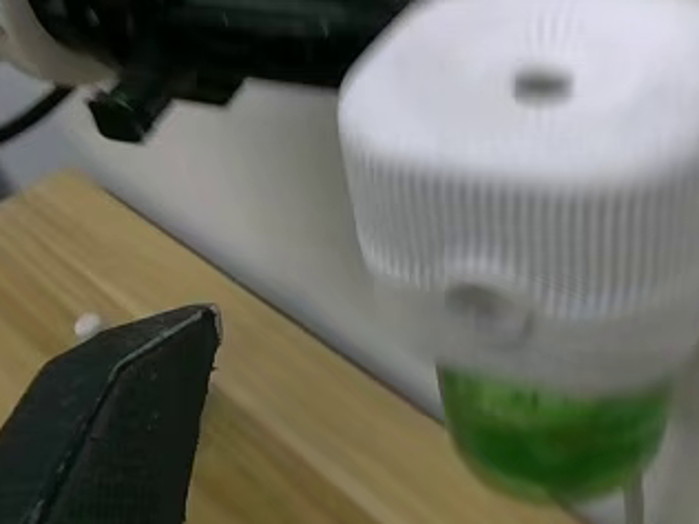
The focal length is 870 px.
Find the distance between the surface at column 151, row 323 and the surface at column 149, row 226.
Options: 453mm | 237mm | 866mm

453mm

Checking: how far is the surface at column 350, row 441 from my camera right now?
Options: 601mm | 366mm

366mm

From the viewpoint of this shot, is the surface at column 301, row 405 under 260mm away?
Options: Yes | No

No

